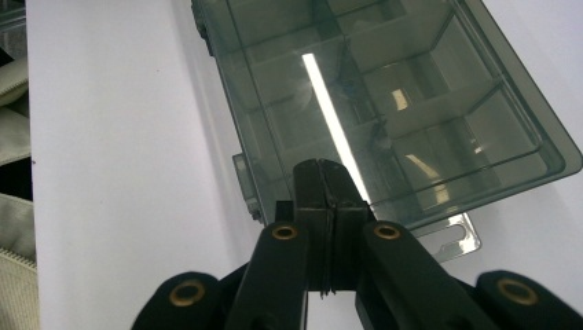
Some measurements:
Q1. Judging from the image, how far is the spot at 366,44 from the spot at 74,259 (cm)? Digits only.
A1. 21.0

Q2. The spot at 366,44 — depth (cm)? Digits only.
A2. 16.4

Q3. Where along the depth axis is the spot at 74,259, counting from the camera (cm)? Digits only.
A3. 17.7

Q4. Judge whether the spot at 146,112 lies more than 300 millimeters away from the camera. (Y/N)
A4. N

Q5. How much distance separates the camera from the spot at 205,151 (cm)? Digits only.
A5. 18.9

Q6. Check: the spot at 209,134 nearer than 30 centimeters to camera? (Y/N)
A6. Y

